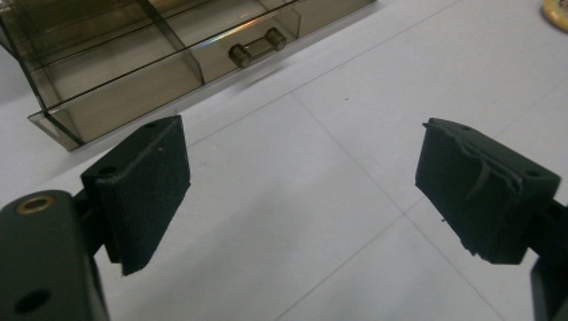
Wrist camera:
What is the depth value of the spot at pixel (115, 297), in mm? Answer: 121 mm or so.
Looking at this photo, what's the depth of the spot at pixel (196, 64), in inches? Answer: 6.2 in.
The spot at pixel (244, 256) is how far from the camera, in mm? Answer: Somewhere near 130 mm.
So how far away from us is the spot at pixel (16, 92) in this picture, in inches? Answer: It's 6.6 in away.
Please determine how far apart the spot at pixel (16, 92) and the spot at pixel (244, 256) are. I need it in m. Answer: They're about 0.165 m apart.
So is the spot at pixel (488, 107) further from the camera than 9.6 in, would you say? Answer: No.
